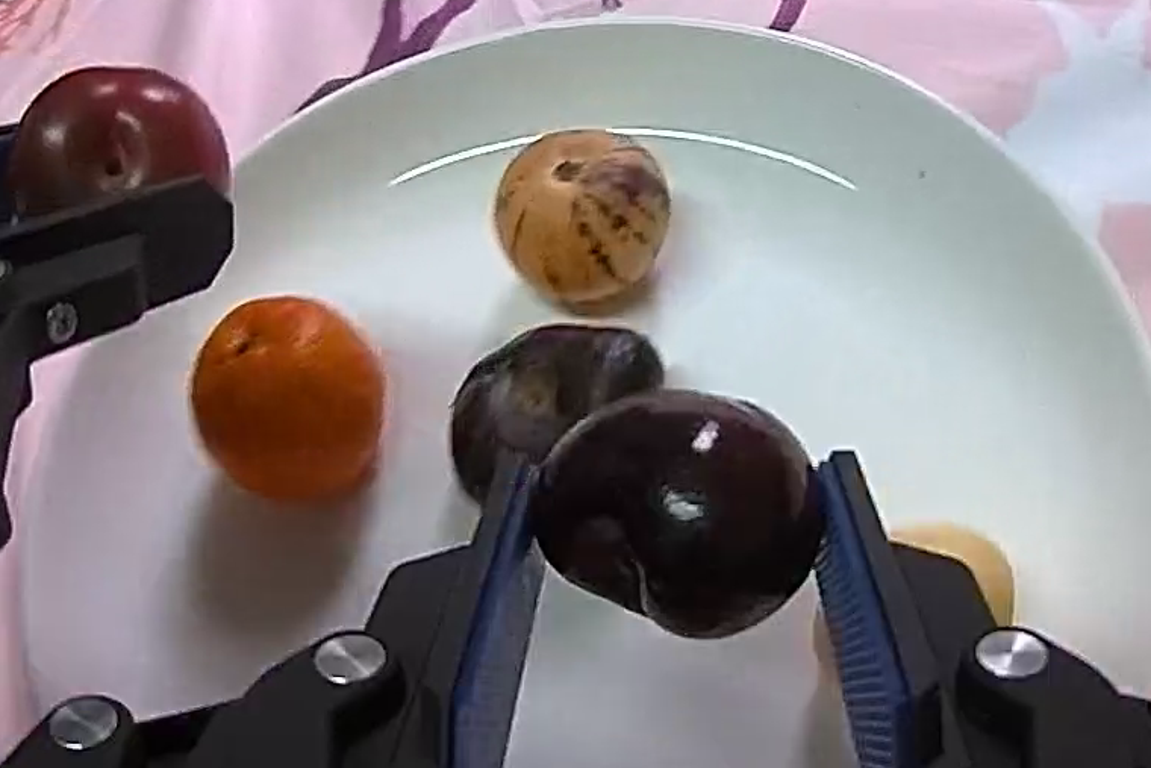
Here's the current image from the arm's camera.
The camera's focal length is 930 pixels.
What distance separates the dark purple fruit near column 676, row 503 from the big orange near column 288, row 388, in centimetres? 11.7 cm.
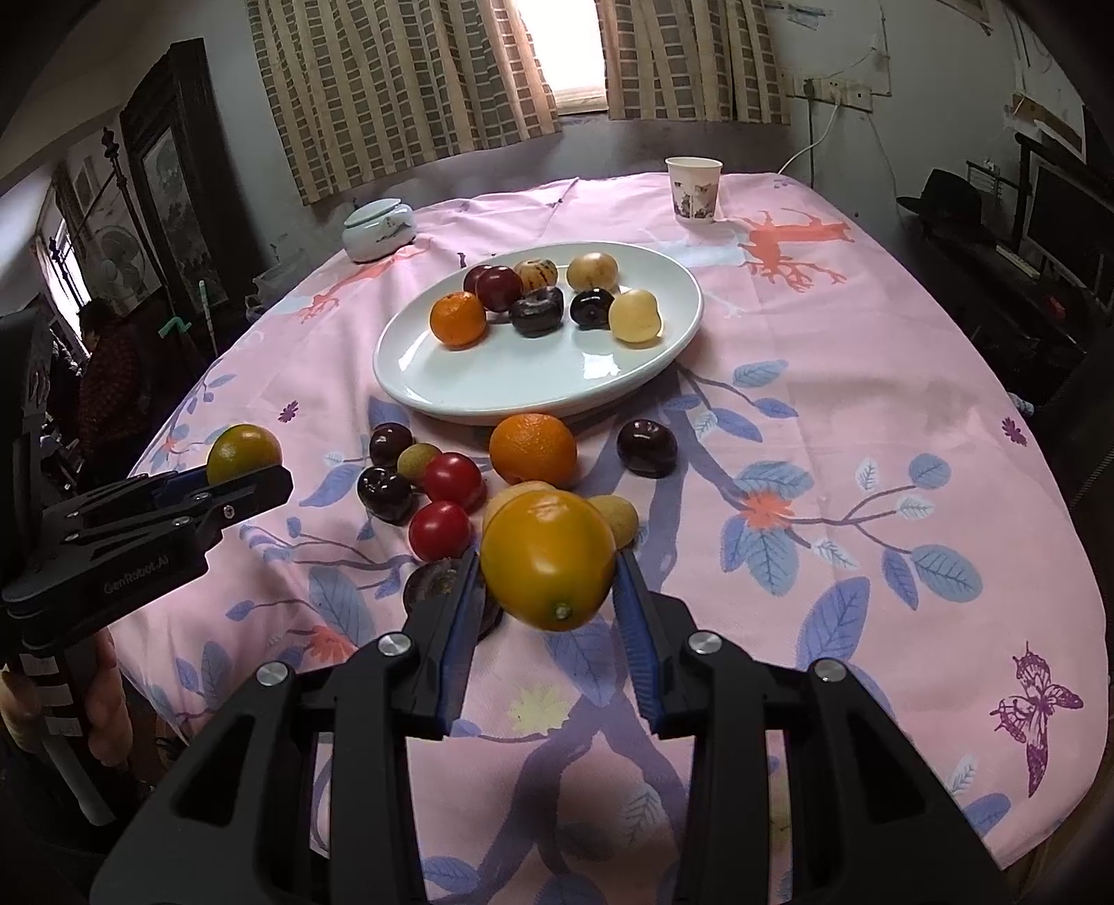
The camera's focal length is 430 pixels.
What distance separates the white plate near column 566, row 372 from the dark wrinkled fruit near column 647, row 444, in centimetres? 10.1 cm.
